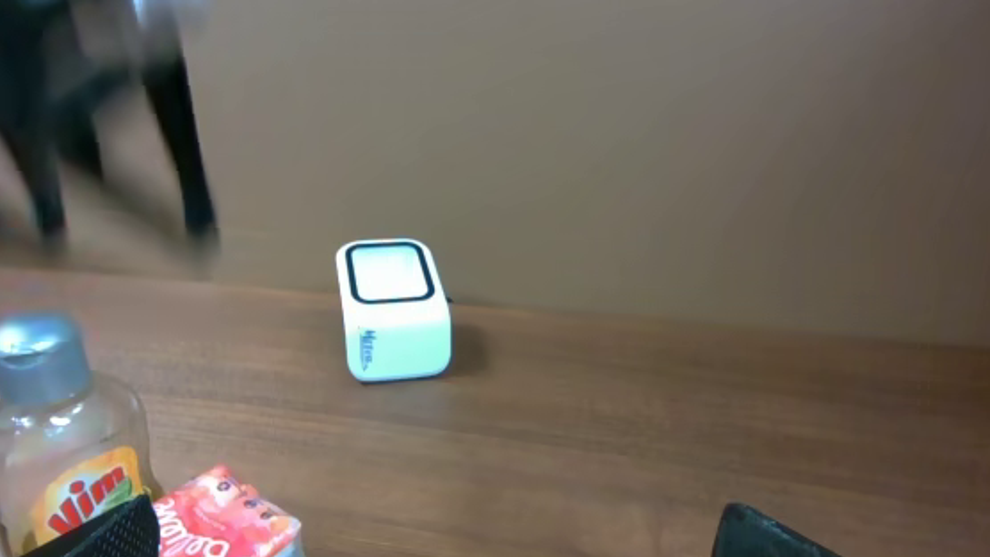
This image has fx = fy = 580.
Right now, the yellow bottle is 18.8 centimeters from the gripper tips.
